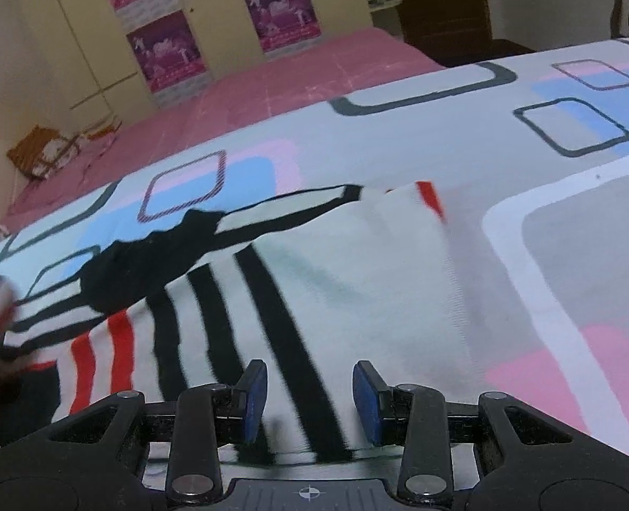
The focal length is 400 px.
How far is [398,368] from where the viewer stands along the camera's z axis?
0.644ft

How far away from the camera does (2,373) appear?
0.917ft

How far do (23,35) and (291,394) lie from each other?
2.62 meters

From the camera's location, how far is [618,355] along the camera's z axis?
15.9 centimetres

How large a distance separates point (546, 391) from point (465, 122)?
11.68 inches

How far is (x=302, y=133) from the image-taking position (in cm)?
44.7

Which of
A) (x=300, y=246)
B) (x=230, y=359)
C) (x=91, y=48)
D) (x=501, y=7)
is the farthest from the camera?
(x=501, y=7)

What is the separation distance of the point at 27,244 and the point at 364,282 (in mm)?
511

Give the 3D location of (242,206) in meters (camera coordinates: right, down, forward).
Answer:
(-0.066, -0.046, 0.361)

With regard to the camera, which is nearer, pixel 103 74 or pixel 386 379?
pixel 386 379

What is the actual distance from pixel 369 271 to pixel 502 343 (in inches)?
3.85

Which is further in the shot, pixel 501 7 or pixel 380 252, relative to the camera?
pixel 501 7

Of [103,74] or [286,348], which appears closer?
[286,348]

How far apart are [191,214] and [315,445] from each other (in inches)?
10.41

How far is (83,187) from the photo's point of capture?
136.8cm

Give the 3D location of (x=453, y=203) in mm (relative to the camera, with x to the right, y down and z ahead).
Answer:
(104, -40, 283)

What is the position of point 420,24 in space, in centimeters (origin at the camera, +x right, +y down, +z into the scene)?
(77.5, -170.0, 249.5)

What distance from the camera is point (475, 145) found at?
0.33 m

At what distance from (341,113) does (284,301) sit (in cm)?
29.5

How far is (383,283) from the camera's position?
0.24 meters

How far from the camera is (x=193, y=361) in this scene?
236 mm

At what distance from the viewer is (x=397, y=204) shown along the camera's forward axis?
0.972 feet

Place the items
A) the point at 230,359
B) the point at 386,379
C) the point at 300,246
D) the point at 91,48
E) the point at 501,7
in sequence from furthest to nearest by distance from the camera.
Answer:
1. the point at 501,7
2. the point at 91,48
3. the point at 300,246
4. the point at 230,359
5. the point at 386,379
